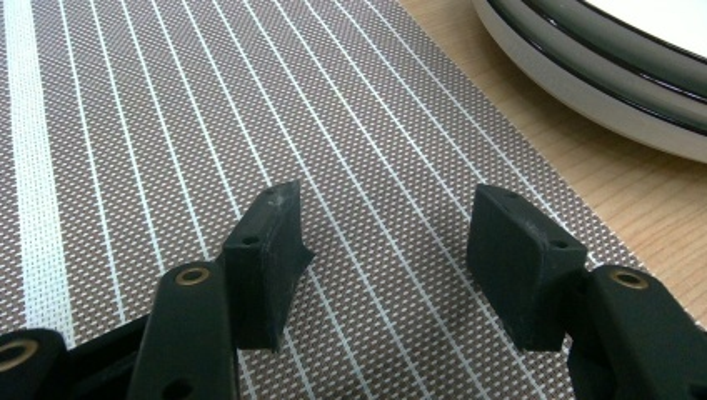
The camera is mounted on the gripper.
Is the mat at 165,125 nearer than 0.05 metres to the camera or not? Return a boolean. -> False
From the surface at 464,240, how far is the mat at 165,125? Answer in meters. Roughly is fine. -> Somewhere around 0.11 metres.
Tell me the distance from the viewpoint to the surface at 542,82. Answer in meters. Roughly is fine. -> Approximately 0.12 metres.
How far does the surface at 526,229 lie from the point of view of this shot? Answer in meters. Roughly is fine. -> Depth: 0.07 metres.
